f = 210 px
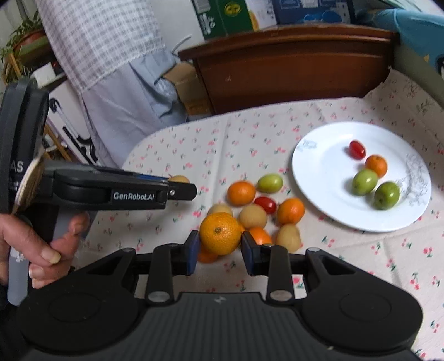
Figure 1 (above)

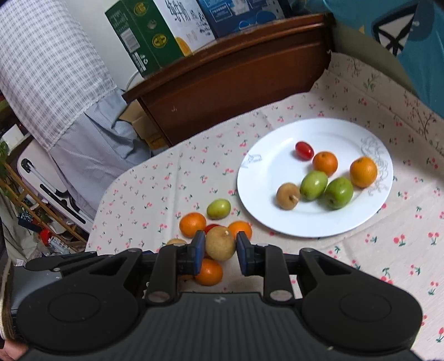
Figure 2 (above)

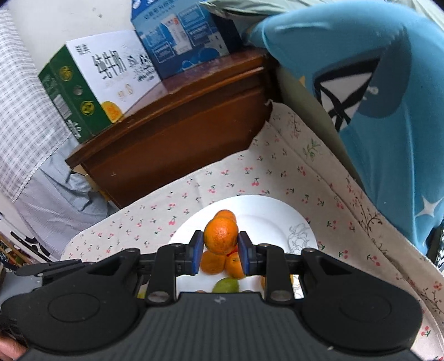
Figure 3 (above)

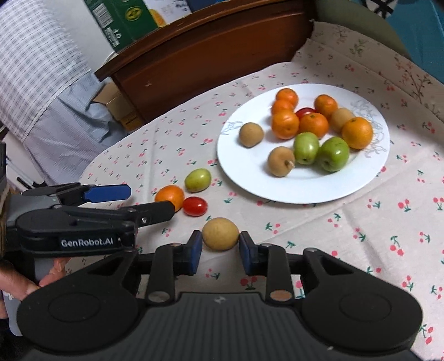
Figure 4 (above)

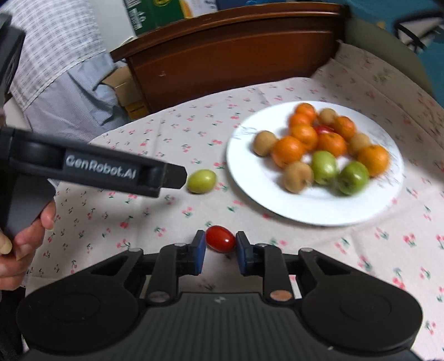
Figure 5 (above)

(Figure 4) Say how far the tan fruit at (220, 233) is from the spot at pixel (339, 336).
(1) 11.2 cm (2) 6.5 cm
(1)
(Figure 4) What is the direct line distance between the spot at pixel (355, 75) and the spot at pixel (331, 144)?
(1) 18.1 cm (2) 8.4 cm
(1)
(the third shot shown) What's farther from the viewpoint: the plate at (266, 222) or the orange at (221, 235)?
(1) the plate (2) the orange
(1)
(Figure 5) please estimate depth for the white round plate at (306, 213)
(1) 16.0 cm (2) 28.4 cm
(1)
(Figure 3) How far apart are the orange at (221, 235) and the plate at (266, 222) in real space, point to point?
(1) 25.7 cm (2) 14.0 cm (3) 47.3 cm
(2)
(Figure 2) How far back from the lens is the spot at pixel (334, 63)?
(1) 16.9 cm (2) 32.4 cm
(2)
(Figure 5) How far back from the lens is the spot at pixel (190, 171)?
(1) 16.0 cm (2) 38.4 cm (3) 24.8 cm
(3)
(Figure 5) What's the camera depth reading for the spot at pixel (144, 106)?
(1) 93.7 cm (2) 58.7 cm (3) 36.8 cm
(2)
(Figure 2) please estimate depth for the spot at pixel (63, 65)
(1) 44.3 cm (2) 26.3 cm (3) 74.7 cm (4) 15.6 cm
(1)
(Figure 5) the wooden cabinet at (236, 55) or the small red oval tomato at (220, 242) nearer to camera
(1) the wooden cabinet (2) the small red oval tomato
(2)
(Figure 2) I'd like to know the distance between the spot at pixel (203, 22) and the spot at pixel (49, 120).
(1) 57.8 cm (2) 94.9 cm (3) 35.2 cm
(1)
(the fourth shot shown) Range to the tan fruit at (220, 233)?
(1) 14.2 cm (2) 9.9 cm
(1)
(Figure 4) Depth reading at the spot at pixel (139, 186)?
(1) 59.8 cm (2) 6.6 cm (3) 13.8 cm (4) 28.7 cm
(4)
